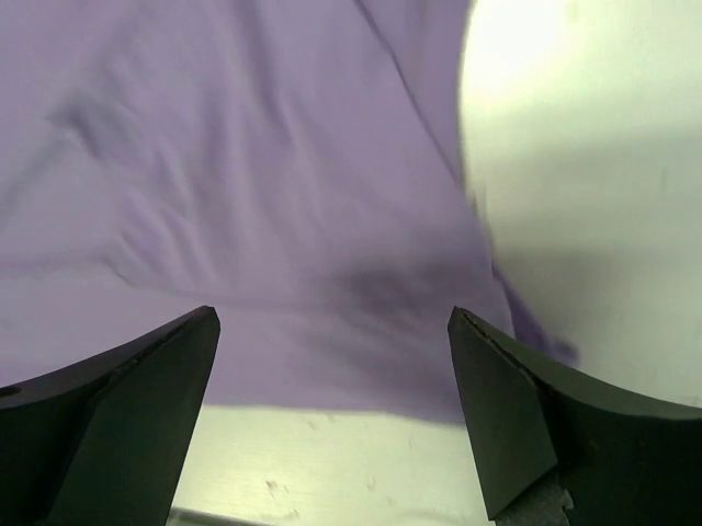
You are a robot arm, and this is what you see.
Operator check: the purple cloth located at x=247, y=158 left or right of TCP?
[1] left
[2] right
Answer: 1
What forward advance puts the fingertips level with the purple cloth?
[1] 0.163 meters
[2] 0.059 meters
[3] 0.098 meters
Answer: 3
